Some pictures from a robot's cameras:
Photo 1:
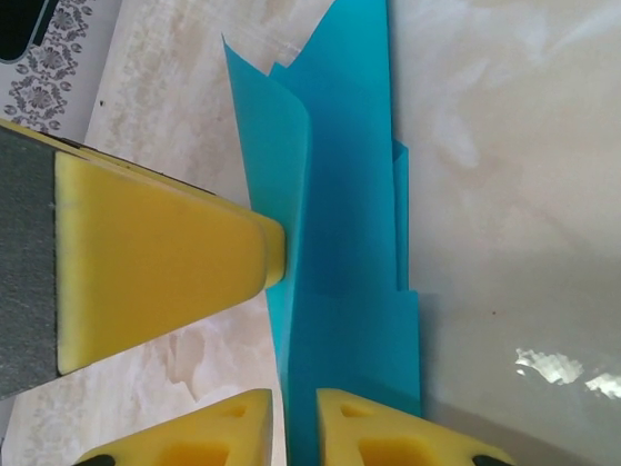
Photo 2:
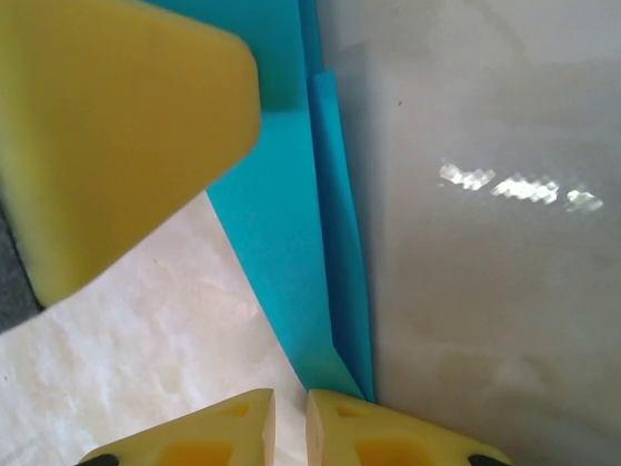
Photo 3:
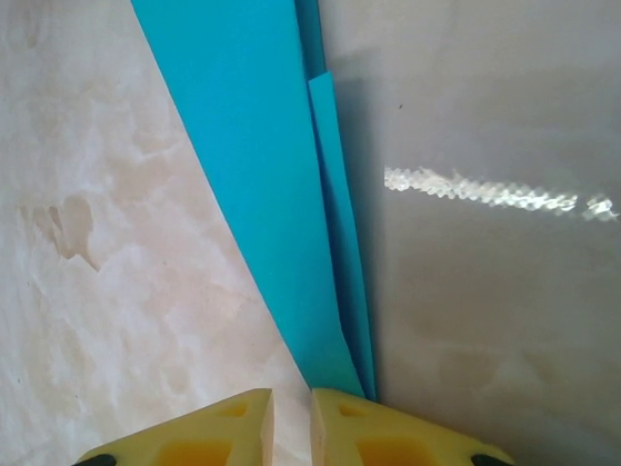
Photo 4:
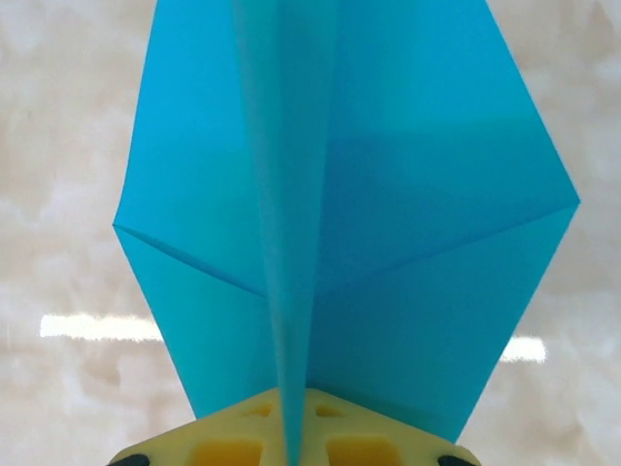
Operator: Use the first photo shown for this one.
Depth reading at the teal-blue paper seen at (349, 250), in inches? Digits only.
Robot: 4.5
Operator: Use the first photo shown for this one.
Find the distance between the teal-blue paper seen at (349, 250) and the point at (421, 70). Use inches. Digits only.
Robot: 2.0
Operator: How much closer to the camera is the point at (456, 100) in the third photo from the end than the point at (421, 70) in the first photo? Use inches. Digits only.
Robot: 1.9
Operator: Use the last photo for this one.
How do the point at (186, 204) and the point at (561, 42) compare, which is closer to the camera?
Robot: point at (186, 204)
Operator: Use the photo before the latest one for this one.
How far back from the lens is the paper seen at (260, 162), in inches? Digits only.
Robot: 3.4
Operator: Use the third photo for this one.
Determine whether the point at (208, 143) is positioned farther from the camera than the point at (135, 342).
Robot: No
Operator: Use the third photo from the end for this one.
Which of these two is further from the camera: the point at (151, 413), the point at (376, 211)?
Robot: point at (151, 413)
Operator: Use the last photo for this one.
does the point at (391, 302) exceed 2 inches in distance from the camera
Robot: Yes
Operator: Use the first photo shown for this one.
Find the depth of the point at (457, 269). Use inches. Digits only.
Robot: 3.7
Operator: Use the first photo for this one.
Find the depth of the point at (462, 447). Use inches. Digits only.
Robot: 2.6
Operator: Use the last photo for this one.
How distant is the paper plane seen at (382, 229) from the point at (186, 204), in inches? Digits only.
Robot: 1.7
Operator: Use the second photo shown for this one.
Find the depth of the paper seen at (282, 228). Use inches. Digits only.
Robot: 3.2
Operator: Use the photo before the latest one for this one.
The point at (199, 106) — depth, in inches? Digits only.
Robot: 3.7
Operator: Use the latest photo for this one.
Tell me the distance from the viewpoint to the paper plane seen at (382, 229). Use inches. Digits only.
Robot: 3.7
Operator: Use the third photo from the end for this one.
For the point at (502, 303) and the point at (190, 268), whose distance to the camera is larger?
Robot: point at (190, 268)
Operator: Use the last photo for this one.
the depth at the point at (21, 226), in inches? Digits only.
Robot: 5.8
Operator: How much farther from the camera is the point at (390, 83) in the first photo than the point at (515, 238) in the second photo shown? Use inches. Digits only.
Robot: 2.2
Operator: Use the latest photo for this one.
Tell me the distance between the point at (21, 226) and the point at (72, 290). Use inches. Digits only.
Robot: 1.2
